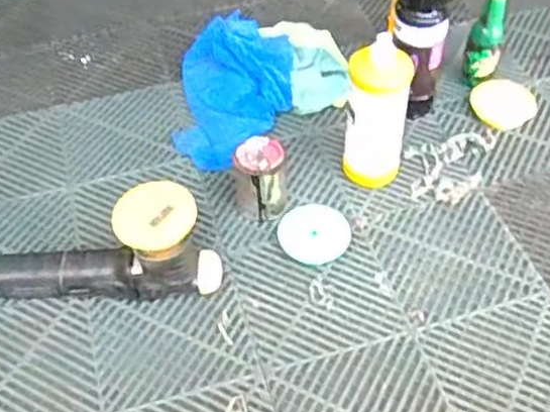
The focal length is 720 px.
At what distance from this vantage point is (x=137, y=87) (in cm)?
123.5

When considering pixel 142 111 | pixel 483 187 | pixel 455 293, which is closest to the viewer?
pixel 455 293

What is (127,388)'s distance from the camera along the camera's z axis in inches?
34.39

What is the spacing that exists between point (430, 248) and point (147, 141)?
47.8 centimetres

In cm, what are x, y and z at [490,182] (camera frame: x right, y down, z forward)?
(32.2, -3.5, 107.0)

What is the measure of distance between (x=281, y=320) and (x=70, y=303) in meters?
0.283

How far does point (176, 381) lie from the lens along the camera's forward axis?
34.57 inches

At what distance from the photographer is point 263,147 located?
1011 mm

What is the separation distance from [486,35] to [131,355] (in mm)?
724

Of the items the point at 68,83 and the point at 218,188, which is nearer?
the point at 218,188

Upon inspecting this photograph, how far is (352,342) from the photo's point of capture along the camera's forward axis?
0.902 m

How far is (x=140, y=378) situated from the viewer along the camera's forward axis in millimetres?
883

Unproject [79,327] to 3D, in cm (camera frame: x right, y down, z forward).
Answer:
(-25.4, 15.8, 93.0)

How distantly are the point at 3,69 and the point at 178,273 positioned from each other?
2.053ft

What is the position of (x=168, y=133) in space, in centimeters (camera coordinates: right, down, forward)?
(-17.3, -11.6, 115.9)

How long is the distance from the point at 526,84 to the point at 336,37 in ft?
1.110

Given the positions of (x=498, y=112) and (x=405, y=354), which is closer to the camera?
(x=405, y=354)

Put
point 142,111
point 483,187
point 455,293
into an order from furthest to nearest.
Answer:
1. point 142,111
2. point 483,187
3. point 455,293

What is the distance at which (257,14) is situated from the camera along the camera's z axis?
1.358 m

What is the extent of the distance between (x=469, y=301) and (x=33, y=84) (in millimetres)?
823

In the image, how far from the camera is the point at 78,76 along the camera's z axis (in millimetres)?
1267

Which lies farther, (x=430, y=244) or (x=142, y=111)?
(x=142, y=111)

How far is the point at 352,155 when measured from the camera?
3.424ft
